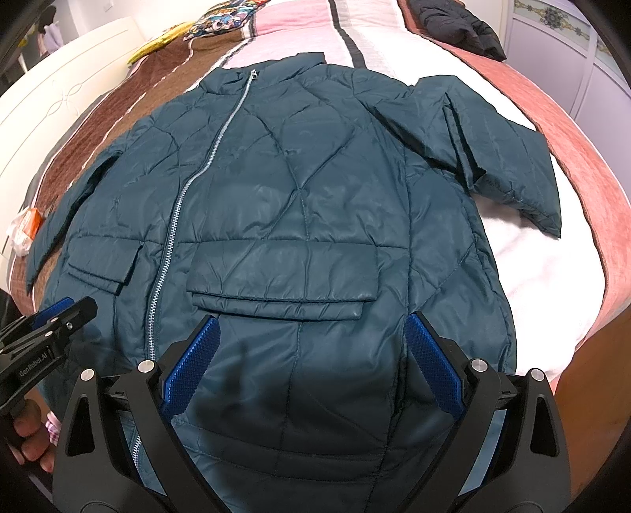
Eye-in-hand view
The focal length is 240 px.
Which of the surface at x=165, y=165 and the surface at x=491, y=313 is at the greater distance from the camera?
Probably the surface at x=165, y=165.

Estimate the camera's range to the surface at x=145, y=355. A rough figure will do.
Estimated at 0.15 meters.

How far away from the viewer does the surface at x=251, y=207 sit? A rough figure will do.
0.19 meters or so.

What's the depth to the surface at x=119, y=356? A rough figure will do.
0.15 meters from the camera.

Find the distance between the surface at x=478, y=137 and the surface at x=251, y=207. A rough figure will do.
Around 0.23 meters.

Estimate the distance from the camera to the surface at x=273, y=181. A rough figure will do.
Roughly 0.20 meters.

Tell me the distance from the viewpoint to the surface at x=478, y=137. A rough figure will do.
Maybe 0.18 meters.

